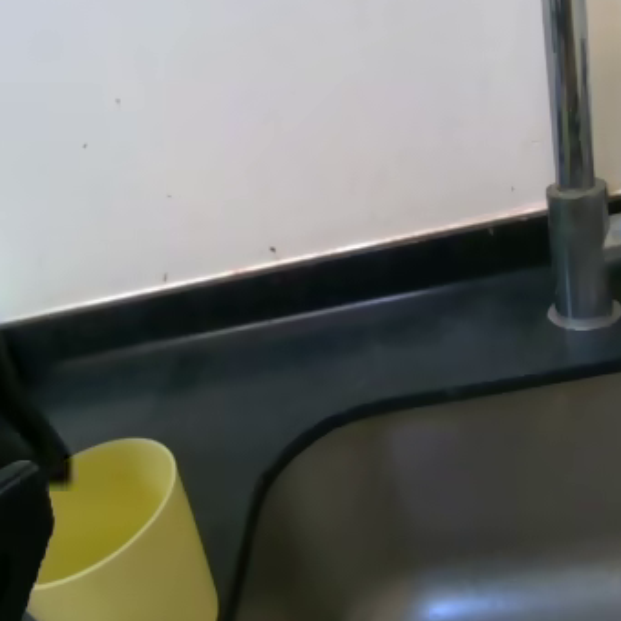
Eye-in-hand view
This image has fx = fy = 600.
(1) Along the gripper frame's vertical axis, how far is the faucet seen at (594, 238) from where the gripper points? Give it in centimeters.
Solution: down: 6.8
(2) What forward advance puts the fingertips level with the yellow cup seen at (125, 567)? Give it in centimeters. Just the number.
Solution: 7.0
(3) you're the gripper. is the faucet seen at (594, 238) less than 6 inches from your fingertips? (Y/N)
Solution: N
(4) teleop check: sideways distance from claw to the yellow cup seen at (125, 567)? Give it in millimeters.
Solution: left: 78
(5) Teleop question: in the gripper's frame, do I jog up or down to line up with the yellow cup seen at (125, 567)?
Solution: down
